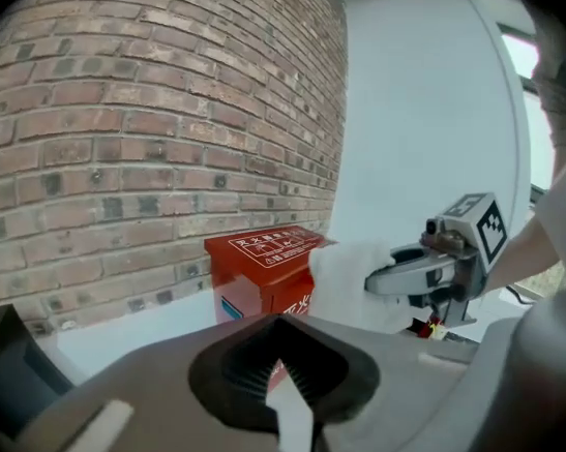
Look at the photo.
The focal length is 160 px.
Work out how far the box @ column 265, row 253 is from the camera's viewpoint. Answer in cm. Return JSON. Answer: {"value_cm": 32.0}
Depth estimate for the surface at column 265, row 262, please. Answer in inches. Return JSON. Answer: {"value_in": 11.3}
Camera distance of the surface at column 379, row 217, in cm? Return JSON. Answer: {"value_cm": 85.1}
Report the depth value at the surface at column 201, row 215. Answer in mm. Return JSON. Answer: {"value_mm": 380}
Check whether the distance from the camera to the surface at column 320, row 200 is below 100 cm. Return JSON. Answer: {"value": true}
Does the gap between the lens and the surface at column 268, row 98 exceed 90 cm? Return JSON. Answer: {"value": false}
